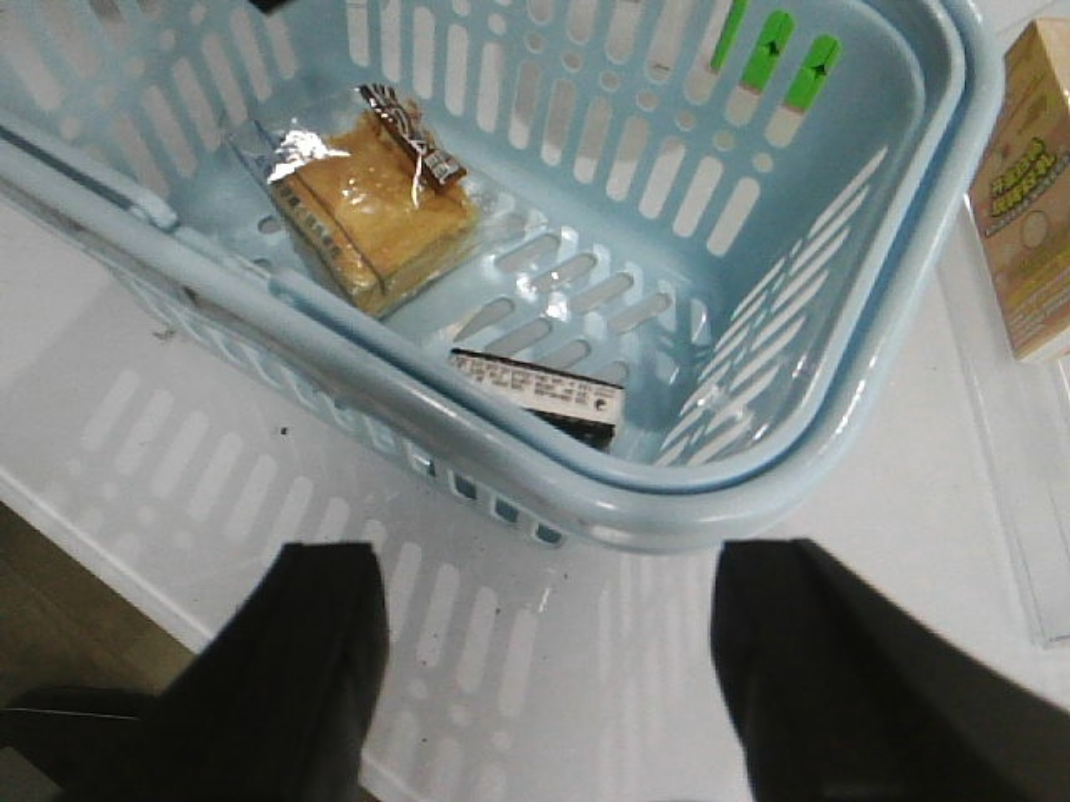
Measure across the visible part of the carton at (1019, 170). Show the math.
Real size ≈ 16.8 cm
Opposite edges: (1019, 35), (1019, 358)
Apparent size = 358 − 35 = 323 px
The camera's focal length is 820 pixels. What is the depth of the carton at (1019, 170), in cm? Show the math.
Distance from the camera = focal length × real size / apparent size = 820 × 16.8 / 323 = 42.7 cm
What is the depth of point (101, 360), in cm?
38.3
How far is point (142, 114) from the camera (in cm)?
35.3
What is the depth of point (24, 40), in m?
0.29
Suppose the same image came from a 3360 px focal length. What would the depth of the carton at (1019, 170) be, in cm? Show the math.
Distance from the camera = focal length × real size / apparent size = 3360 × 16.8 / 323 = 174.8 cm
